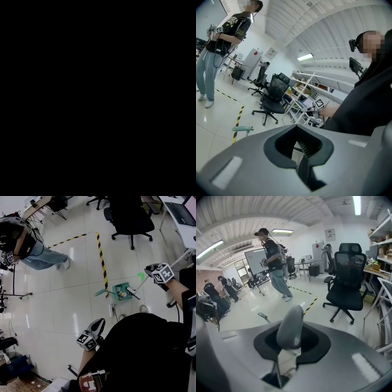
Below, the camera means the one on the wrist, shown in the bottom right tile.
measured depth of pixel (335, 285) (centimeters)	91.6
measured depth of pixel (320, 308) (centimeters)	114.1
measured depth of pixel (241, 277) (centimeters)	450.4
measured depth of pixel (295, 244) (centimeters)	330.6
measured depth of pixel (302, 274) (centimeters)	327.0
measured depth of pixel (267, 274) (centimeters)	453.4
